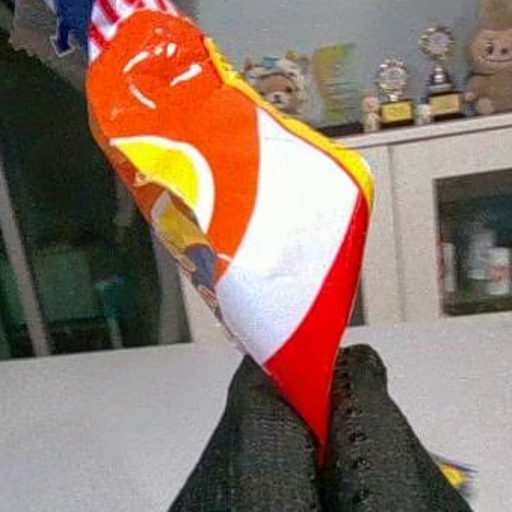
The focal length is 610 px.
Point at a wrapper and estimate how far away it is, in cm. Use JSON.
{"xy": [256, 201], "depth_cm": 8.2}
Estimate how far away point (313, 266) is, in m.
0.08
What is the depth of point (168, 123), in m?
0.09
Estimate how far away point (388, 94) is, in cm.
112.7
